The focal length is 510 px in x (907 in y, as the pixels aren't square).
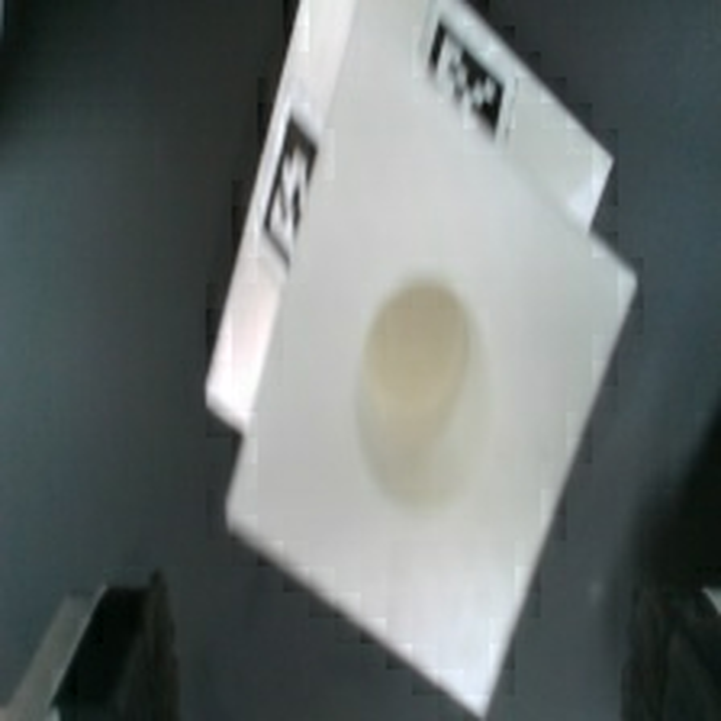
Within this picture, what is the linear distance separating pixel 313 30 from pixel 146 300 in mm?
69

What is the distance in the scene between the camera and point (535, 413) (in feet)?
0.308

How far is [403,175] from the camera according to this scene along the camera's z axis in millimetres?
87

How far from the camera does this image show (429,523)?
0.320ft

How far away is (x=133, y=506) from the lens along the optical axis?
0.547 ft

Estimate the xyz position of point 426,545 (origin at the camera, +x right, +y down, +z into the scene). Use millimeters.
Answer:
(12, 21, 98)

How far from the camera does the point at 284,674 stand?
178mm

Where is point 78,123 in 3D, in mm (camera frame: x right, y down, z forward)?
(-82, -37, 146)

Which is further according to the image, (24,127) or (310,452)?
(24,127)

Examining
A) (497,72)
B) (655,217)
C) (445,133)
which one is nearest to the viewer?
(445,133)

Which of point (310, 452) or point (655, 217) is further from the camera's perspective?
point (655, 217)

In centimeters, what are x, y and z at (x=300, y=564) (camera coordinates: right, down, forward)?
(-1.2, 2.3, 9.7)

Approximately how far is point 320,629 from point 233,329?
0.221ft

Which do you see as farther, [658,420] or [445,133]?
[658,420]

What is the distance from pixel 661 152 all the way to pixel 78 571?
198mm

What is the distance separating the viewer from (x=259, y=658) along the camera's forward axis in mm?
177

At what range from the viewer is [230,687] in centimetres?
17.8

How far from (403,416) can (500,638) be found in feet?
0.111

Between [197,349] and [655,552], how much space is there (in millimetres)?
155

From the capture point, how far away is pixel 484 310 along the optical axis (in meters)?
0.091

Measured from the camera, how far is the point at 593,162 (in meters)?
0.139

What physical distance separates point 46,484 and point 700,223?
0.210 meters

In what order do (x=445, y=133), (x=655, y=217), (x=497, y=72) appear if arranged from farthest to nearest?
(x=655, y=217)
(x=497, y=72)
(x=445, y=133)
